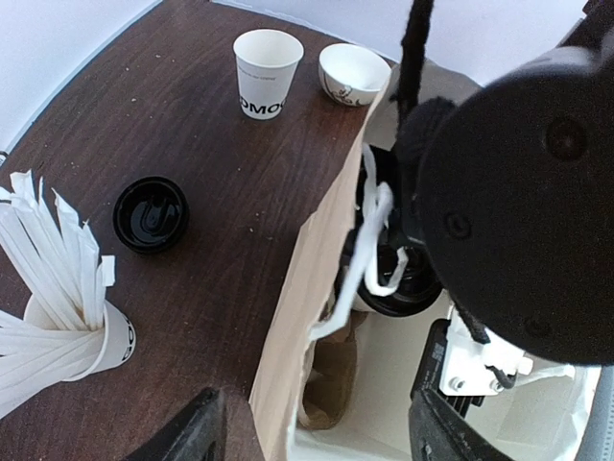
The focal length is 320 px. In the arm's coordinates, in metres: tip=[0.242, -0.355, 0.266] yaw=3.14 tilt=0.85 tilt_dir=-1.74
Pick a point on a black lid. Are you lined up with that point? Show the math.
Black lid: at (150, 213)
Where the gripper would land if lowered vertically: (274, 383)
Error right in the image: about -0.157 m
Error up in the image: about 0.177 m
Image right, in the arm's axes = (cos(yaw), sin(yaw)) = (cos(3.14), sin(3.14)) = (-1.000, 0.002)
Image up, in the arm's axes = (-sin(yaw), cos(yaw)) = (-0.002, -1.000)
Move = error right * image right + error up * image up = -0.157 * (-1.000, 0.002) + 0.177 * (-0.002, -1.000) = (0.157, -0.177) m
Goal = tip + move = (0.242, -0.355) + (0.157, -0.177) = (0.399, -0.532) m
Length of the move = sqrt(0.157^2 + (-0.177)^2) = 0.237 m
Lined up (within 0.02 m)? 0.237 >= 0.02, so no
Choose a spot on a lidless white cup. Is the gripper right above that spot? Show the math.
Lidless white cup: at (270, 53)
Where the gripper would land if lowered vertically: (274, 383)
Error right in the image: about -0.038 m
Error up in the image: about 0.393 m
Image right, in the arm's axes = (cos(yaw), sin(yaw)) = (cos(3.14), sin(3.14)) = (-1.000, 0.002)
Image up, in the arm's axes = (-sin(yaw), cos(yaw)) = (-0.002, -1.000)
Move = error right * image right + error up * image up = -0.038 * (-1.000, 0.002) + 0.393 * (-0.002, -1.000) = (0.037, -0.393) m
Goal = tip + move = (0.242, -0.355) + (0.037, -0.393) = (0.279, -0.748) m
Length of the move = sqrt(0.037^2 + (-0.393)^2) = 0.395 m
Lined up (within 0.02 m)? 0.395 >= 0.02, so no
